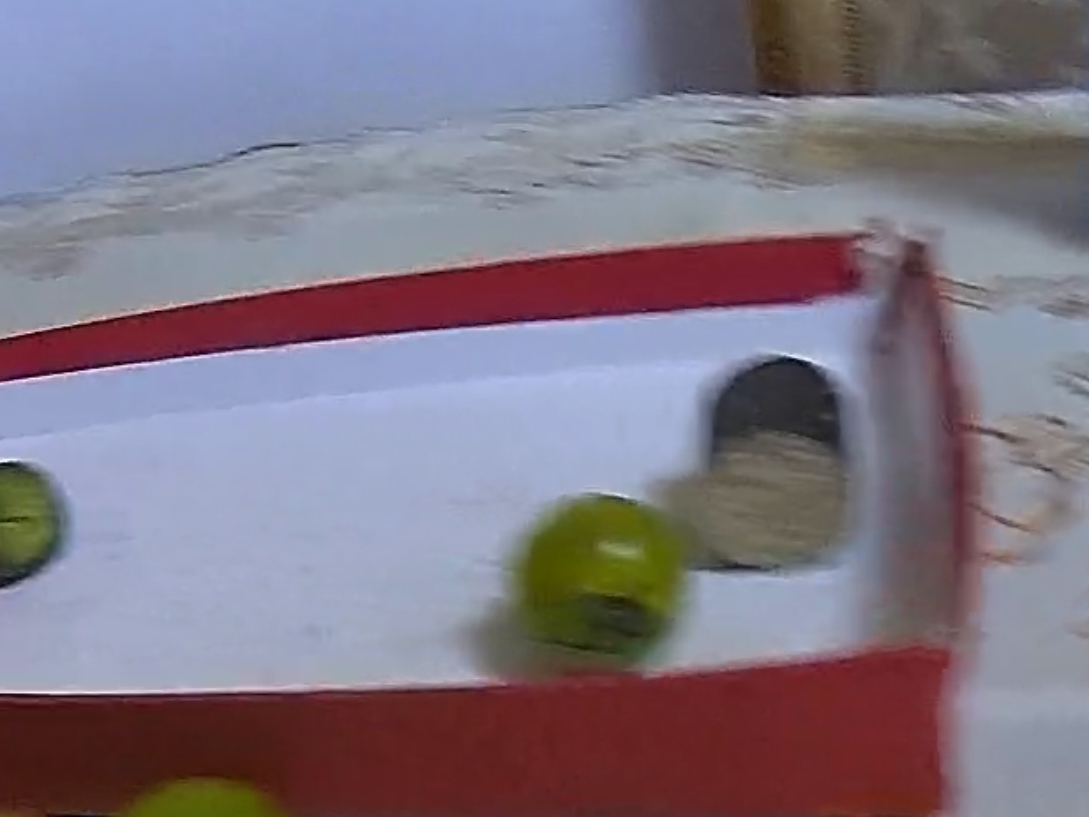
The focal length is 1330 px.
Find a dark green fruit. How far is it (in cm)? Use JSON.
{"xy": [2, 521], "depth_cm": 31.0}
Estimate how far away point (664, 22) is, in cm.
93.7
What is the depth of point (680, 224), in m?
0.488
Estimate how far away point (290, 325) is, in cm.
37.7
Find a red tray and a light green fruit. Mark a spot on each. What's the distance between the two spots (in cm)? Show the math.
Red tray: pixel (334, 747), depth ~ 21.1 cm
Light green fruit: pixel (602, 579), depth ~ 23.4 cm
Offset in the image plane ~ 5.1 cm
Depth offset = 23.4 - 21.1 = 2.3 cm
Total distance = sqrt(offset in the image plane**2 + depth offset**2) = sqrt(5.1**2 + 2.3**2) = 5.6 cm
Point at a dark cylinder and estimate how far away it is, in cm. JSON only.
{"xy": [775, 468], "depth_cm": 25.7}
